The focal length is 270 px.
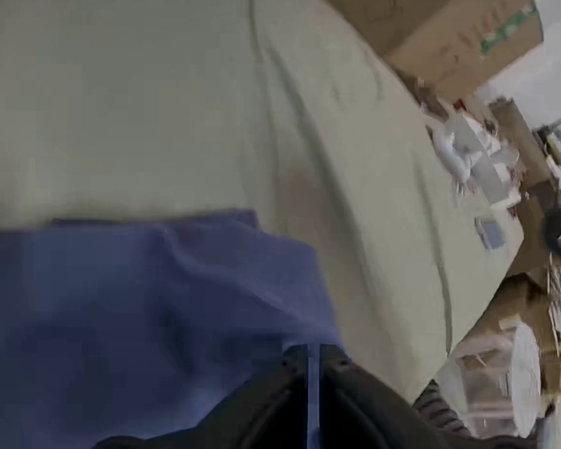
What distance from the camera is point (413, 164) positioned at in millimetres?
386

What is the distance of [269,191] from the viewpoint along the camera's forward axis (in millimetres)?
216

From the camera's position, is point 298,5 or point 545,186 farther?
point 545,186

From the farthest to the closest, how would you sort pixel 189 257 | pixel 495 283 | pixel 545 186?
pixel 545 186, pixel 495 283, pixel 189 257

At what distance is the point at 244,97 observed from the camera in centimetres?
24.9

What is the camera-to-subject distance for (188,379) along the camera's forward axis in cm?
13.3

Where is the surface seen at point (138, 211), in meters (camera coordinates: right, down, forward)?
(-0.089, -0.009, 0.158)

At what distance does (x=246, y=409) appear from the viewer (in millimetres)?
66

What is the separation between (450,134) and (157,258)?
1.887 feet

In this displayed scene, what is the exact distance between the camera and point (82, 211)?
13.9 centimetres

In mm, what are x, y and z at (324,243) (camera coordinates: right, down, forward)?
(35, 16, 221)

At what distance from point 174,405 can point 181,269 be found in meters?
0.077

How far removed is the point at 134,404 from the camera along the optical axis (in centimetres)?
11.3

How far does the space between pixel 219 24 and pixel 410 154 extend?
339mm

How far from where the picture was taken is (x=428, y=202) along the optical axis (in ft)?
1.176

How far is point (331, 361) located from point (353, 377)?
13mm

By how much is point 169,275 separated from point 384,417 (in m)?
0.130

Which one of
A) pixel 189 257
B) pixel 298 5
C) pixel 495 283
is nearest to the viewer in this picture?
pixel 189 257

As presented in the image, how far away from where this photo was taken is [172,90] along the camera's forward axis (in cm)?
21.0

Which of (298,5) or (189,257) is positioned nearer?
(189,257)

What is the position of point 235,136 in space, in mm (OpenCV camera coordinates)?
(-38, -74, 223)

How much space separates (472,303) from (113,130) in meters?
0.461
